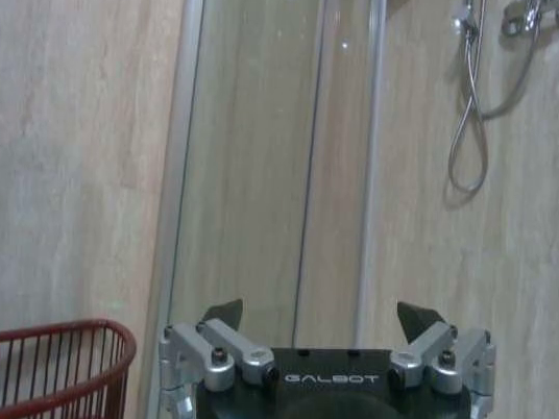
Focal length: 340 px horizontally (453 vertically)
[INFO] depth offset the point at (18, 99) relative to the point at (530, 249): -39.1 cm.
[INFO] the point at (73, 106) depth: 66.3 cm.
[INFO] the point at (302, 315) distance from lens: 53.5 cm.
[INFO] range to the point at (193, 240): 74.8 cm.
